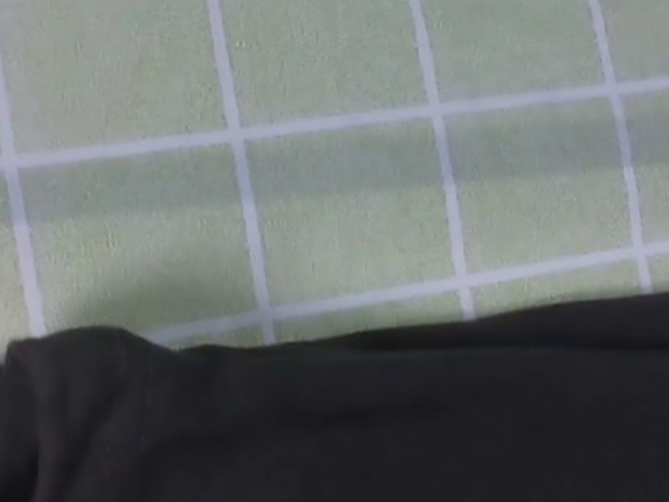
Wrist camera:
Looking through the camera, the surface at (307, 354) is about 286 mm away.
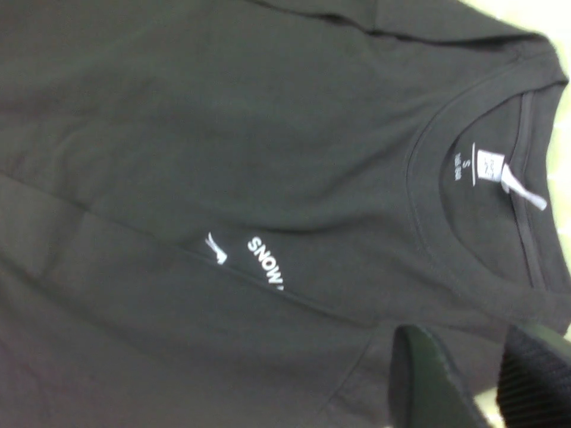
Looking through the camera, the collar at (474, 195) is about 376 mm away.
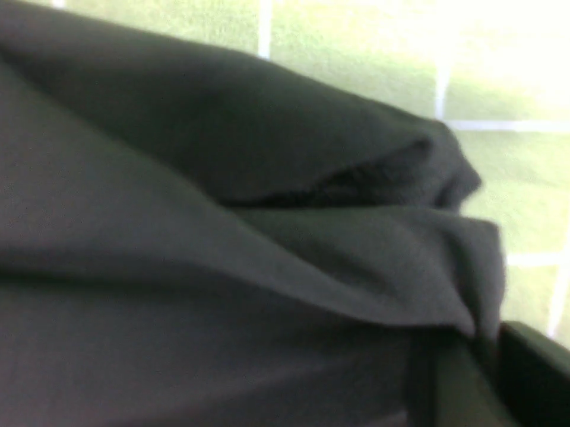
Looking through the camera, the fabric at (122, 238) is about 122 mm away.
